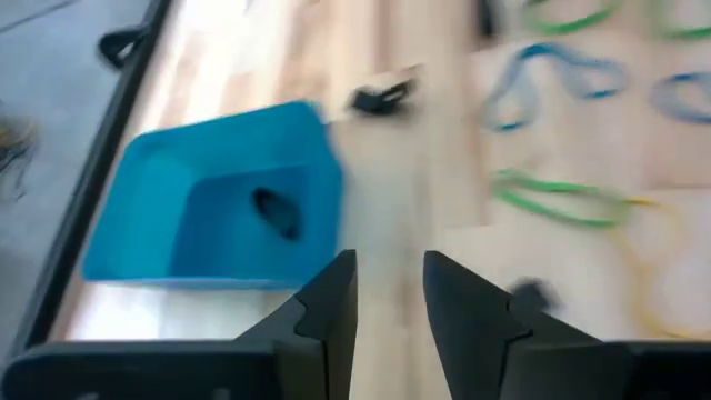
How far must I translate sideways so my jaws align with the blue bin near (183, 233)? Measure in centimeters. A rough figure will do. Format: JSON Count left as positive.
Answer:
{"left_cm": 17}
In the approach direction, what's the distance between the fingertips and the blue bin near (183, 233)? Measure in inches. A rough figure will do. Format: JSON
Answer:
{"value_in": 8}
